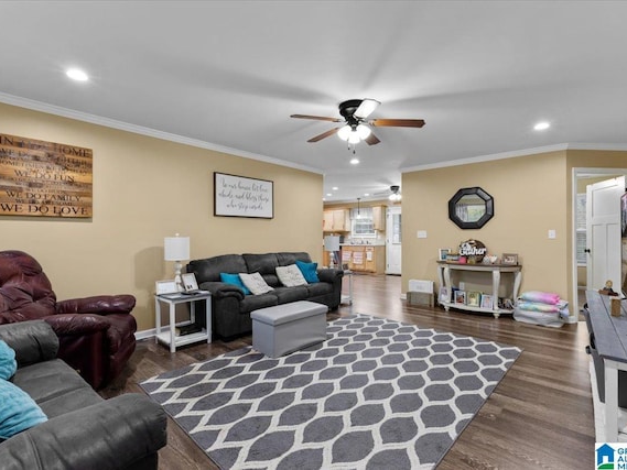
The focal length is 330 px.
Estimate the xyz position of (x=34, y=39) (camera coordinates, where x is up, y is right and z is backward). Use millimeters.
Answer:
(1261, -1793, -2106)

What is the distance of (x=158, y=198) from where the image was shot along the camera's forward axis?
3968 millimetres

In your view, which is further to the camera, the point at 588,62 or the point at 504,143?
the point at 504,143

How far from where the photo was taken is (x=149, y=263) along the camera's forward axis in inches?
153

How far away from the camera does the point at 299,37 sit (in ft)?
6.84

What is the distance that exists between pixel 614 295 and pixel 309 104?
3.18m

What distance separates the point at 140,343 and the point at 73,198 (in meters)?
1.69

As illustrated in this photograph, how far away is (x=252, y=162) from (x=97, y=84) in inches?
98.1

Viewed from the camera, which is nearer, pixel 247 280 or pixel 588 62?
pixel 588 62

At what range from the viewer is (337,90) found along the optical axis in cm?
279

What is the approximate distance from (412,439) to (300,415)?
72cm

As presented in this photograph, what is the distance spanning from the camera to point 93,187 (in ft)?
11.3

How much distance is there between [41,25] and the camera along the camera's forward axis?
6.49 ft

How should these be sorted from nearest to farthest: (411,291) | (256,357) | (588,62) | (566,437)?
1. (566,437)
2. (588,62)
3. (256,357)
4. (411,291)

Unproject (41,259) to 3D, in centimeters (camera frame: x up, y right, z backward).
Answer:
(-23, -260, -313)

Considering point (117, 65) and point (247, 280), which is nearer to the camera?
point (117, 65)

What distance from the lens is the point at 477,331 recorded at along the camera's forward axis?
13.2 feet

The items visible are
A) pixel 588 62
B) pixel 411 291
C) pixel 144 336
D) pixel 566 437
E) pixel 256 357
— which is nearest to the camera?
pixel 566 437

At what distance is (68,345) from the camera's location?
2341 mm

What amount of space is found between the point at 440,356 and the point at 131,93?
12.3 feet

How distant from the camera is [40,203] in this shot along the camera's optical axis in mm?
3097

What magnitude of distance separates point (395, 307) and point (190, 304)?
3135 millimetres

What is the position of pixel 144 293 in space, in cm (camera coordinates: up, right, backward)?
(-69, -199, -386)
